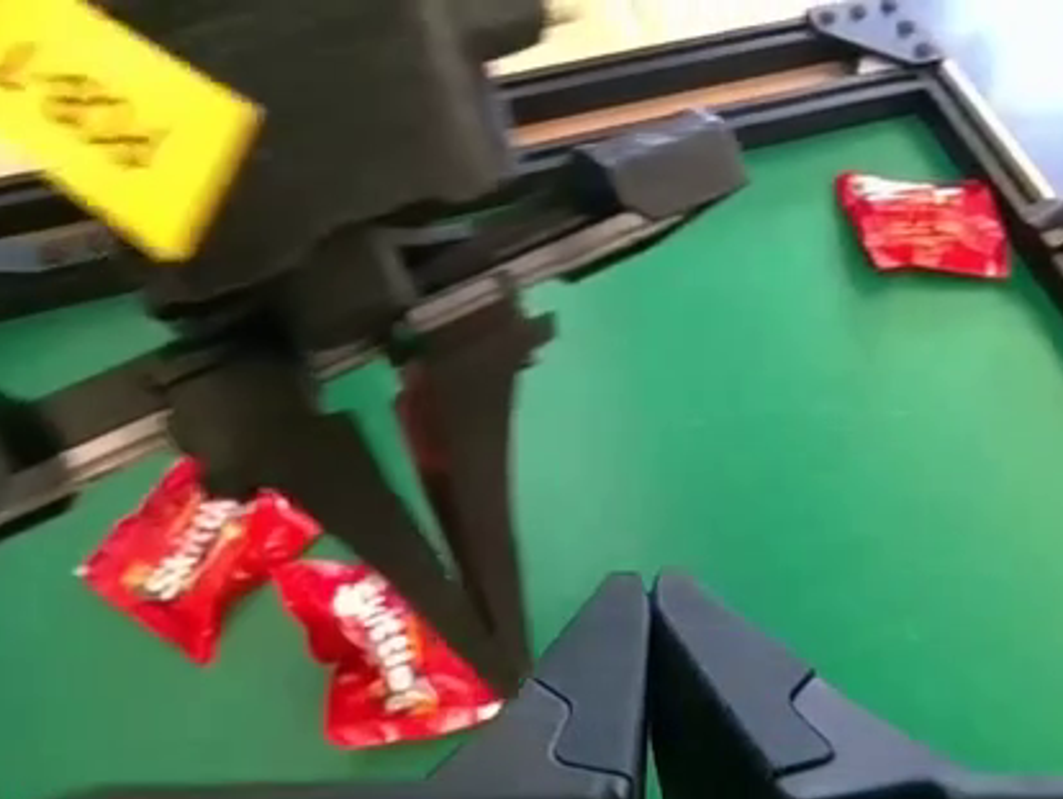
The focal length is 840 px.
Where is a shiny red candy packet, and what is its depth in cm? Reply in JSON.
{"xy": [928, 227], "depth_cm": 42.1}
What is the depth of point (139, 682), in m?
0.32
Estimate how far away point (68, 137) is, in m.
0.10
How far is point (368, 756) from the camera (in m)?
0.31
